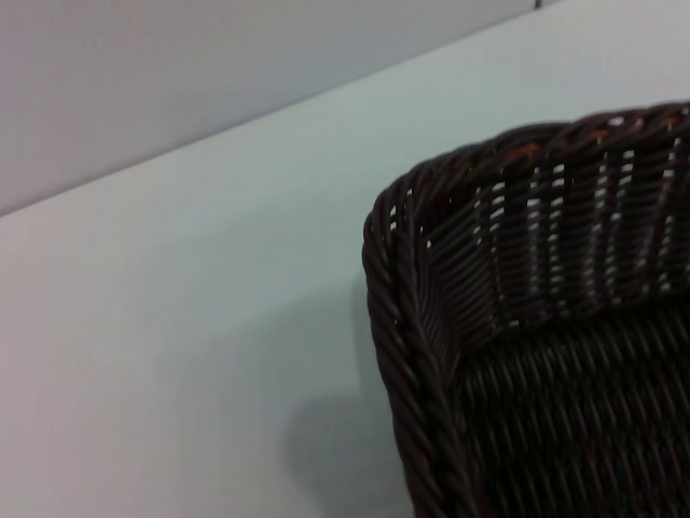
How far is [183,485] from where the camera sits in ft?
1.230

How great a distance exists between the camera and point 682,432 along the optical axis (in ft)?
1.146

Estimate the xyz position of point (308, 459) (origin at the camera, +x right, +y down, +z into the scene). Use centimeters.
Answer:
(-1.6, 11.2, 37.4)

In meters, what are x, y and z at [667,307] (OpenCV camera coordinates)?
(0.194, 0.027, 0.390)

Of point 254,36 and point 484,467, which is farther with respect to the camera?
point 254,36

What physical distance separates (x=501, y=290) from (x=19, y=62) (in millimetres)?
316

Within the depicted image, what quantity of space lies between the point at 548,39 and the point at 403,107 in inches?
5.09

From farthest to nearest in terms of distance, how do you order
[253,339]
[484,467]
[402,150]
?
[402,150] > [253,339] > [484,467]

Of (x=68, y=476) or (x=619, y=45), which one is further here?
(x=619, y=45)

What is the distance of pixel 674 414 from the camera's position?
0.354 meters

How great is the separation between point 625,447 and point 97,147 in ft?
1.297

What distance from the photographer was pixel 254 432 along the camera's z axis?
0.387 meters

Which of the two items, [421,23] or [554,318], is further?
[421,23]

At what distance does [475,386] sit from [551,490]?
66 millimetres

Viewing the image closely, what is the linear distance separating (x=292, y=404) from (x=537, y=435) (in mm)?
140

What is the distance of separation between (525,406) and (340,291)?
0.443 feet

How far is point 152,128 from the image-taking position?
48.6cm

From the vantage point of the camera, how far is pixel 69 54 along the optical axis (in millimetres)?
404

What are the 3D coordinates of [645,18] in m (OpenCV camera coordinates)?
(0.242, -0.191, 0.521)

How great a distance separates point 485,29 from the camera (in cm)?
53.9

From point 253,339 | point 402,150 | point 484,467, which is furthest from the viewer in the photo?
point 402,150

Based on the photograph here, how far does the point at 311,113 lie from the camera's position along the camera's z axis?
1.709ft

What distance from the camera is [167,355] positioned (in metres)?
0.422
